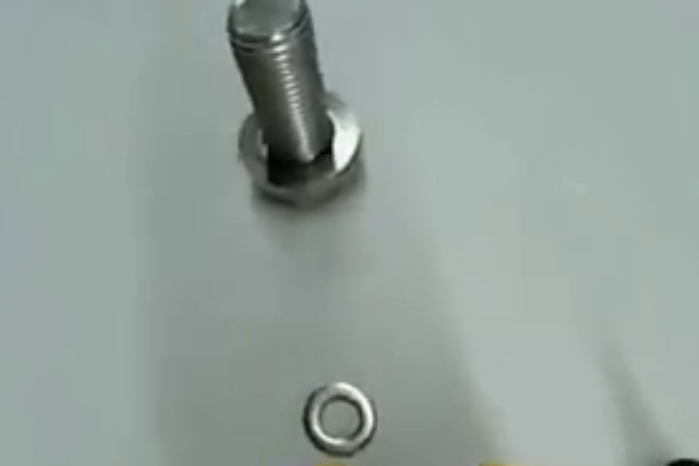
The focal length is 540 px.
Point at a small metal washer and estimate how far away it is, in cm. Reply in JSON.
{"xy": [340, 393], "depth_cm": 13.9}
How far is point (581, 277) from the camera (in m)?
0.151
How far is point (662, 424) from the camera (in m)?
0.133
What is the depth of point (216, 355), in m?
0.143
